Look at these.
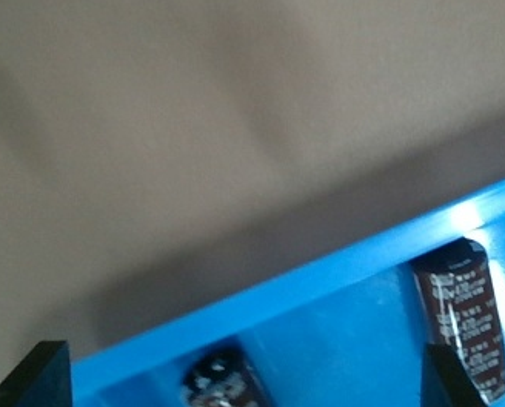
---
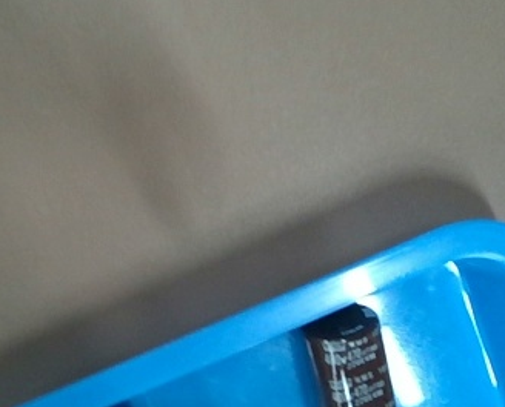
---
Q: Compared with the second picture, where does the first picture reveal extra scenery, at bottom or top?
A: bottom
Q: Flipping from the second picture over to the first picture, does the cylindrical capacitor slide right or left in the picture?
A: right
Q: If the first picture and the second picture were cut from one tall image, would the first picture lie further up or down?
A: down
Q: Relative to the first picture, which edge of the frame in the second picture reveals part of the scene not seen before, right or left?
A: right
